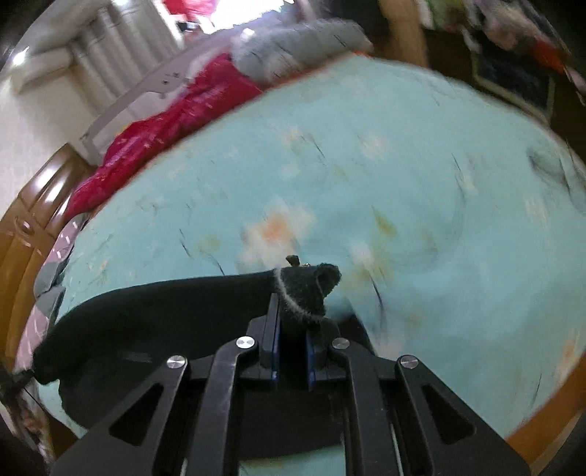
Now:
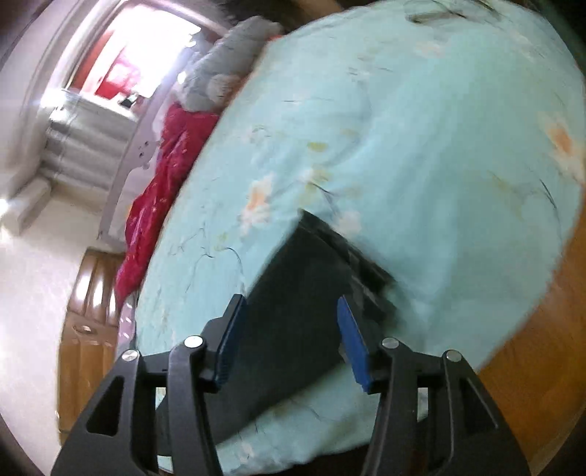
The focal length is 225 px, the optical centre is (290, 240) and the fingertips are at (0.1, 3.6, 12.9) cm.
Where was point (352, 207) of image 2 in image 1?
[402, 331]
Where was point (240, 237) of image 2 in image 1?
[237, 262]
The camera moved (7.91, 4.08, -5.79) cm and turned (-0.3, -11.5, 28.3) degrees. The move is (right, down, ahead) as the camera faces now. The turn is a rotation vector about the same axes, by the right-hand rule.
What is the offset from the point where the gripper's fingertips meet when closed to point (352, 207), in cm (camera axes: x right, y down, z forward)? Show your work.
In image 1: (402, 331)
Lens distortion: too large to triangulate
Estimated depth ≈ 17.8 cm
Right of the camera = (x - centre x) · depth / focal length = (352 - 290) · 17.8 / 225 = 4.9 cm
Down from the camera = (y - centre y) · depth / focal length = (207 - 240) · 17.8 / 225 = -2.6 cm
From the fingertips = (right, down, depth) - fingertips = (4.9, -2.6, 17.8) - (0.1, 3.6, 12.9) = (4.8, -6.2, 4.9) cm
Between the fingers? no
